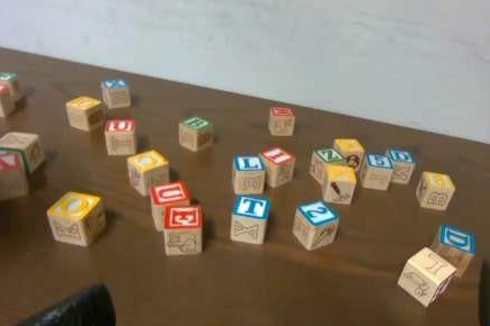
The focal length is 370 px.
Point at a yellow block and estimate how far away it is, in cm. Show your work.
Location: (72, 207)
Opposite edges: (53, 205), (96, 205)
Apparent span = 96 - 53 = 43 px
Real span ≈ 3.3 cm
Distance = focal length · real span / apparent span = 370 · 3.3 / 43 = 28.4 cm
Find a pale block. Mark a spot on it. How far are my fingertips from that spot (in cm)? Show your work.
Where the fingertips would meet: pixel (292, 316), depth ≈ 9.5 cm
Pale block: pixel (249, 216), depth ≈ 31.0 cm
Forward = object depth - fingertip depth = 31.0 - 9.5 = 21.5 cm
Right of the fingertips ≈ -3.7 cm
Down from the fingertips ≈ -0.6 cm
Distance = √(forward² + right² + down²) = √(21.5² + (-3.7)² + (-0.6)²) = 21.8 cm
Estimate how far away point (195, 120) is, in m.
0.44
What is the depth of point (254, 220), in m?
0.31
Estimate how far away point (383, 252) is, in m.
0.34
